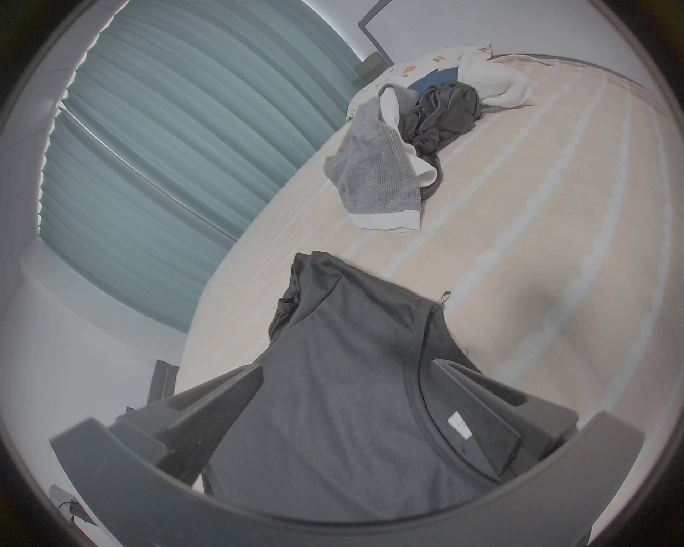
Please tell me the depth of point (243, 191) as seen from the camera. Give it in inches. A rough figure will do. Approx. 49 in
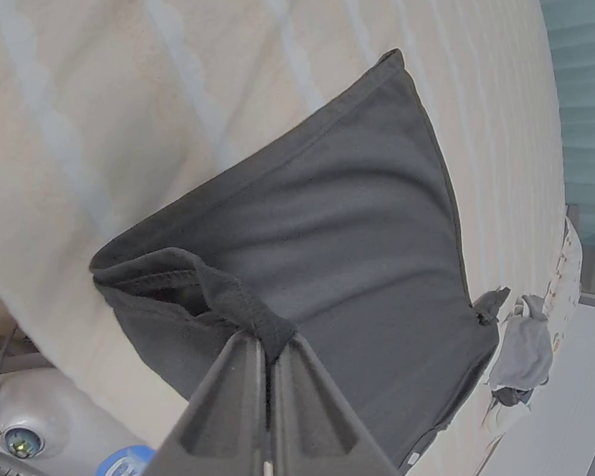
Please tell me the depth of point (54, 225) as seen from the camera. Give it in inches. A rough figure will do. Approx. 5 in
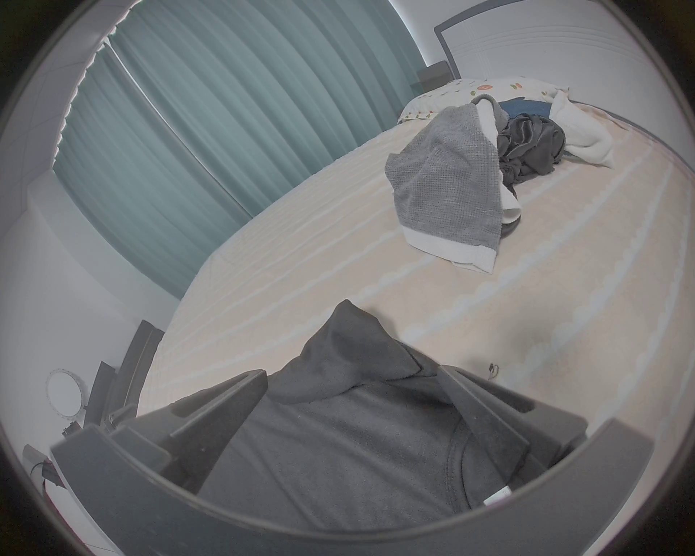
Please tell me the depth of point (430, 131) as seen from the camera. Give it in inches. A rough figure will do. Approx. 8 in
